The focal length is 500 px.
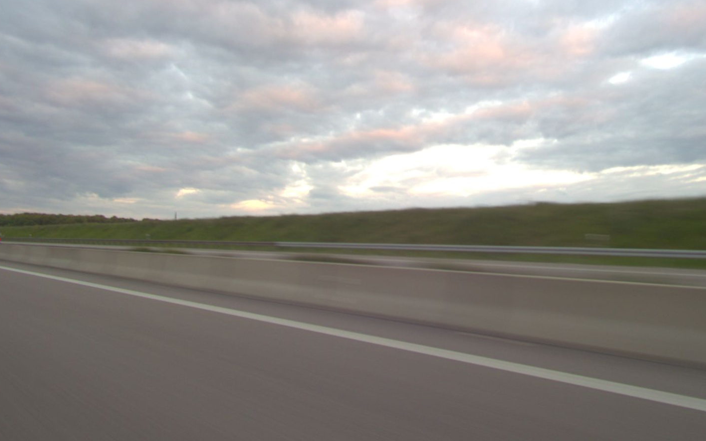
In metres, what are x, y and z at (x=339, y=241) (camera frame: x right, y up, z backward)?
(-1.02, -1.74, -41.90)

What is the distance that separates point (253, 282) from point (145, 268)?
5.65m

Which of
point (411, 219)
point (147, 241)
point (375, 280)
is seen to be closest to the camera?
point (375, 280)

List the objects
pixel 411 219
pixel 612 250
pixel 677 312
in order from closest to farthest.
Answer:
1. pixel 677 312
2. pixel 612 250
3. pixel 411 219

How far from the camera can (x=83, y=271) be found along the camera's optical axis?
1853cm

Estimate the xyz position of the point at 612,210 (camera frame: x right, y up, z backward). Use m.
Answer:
(15.80, 0.60, -29.05)

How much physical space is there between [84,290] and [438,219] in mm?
27483

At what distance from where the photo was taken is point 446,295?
7.31 m

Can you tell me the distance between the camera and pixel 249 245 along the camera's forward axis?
4365 cm

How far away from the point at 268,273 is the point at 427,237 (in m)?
26.4

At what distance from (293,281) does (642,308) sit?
641 cm

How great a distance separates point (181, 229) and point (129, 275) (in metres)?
53.2

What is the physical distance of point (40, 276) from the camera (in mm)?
18215

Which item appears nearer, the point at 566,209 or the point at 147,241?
the point at 566,209

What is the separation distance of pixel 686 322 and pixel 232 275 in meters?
9.07

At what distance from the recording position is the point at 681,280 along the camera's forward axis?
16065mm

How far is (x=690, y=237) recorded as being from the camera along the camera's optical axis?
2387 cm

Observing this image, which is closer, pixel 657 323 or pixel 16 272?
pixel 657 323

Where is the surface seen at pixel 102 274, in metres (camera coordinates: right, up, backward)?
(-8.23, -1.75, -17.15)

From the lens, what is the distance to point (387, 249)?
32121 millimetres

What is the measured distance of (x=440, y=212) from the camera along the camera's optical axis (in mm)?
39164

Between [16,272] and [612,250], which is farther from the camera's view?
[612,250]

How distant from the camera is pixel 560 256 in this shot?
2376 cm
